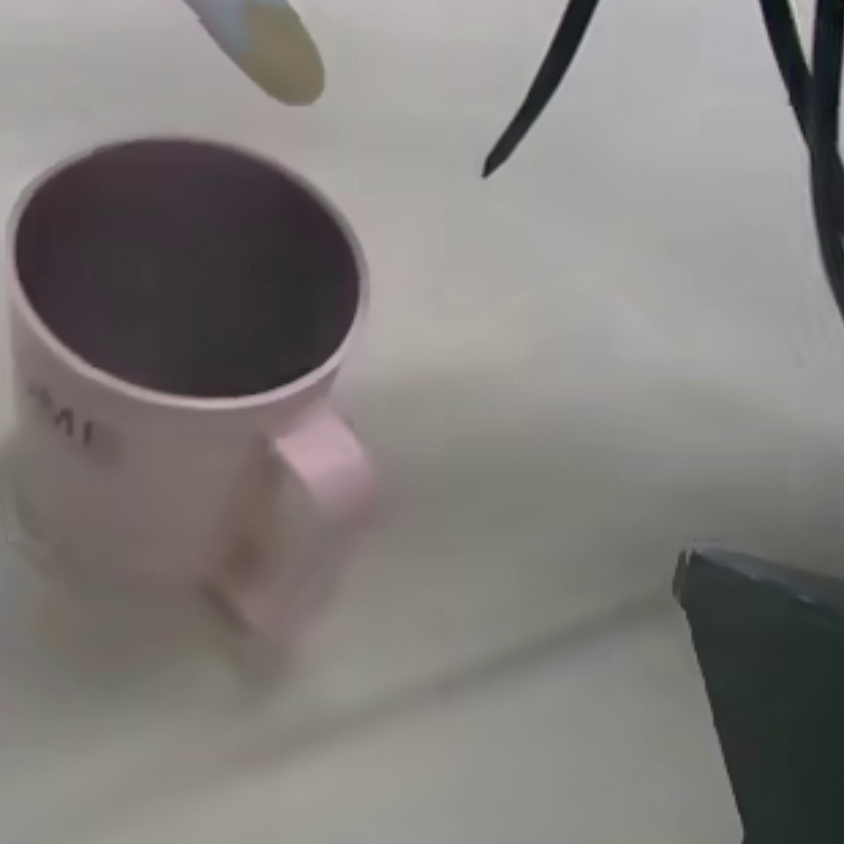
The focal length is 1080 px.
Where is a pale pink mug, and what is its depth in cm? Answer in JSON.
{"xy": [240, 496], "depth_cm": 25.4}
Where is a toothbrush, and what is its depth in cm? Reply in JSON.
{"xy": [240, 6], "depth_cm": 21.1}
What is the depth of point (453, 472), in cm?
32.9
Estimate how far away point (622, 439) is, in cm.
34.6
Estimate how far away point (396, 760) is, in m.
0.284
